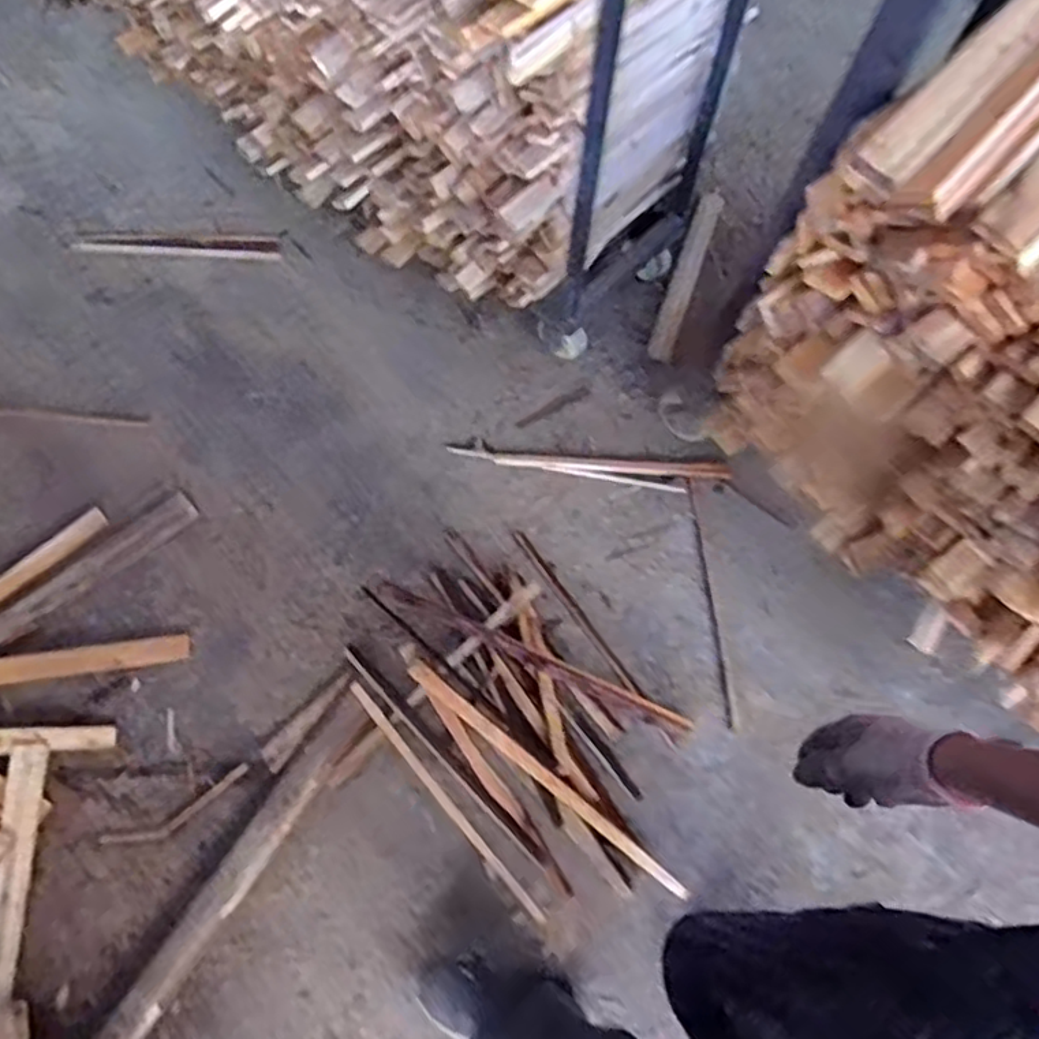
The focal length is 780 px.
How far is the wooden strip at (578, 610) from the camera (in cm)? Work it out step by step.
Edge pixels: (515, 529), (637, 695)
Actual span ~ 39.1 cm
Span in the image = sqrt((637 - 515)**2 + (695 - 529)**2) = 206 px
Depth = focal length * actual span / span in the image = 780 * 39.1 / 206 = 148.0 cm
